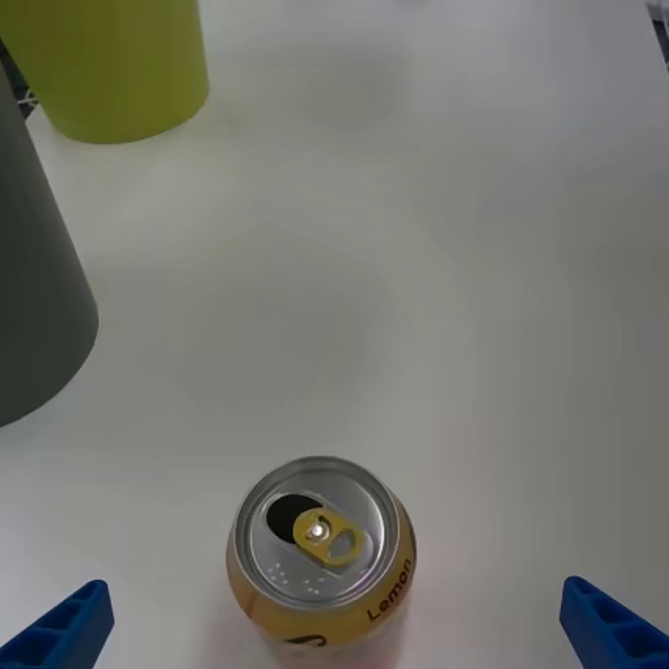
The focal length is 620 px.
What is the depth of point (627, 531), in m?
0.330
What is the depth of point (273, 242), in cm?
47.3
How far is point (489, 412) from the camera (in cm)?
37.6
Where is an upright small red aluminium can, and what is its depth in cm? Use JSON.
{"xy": [320, 575], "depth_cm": 19.3}
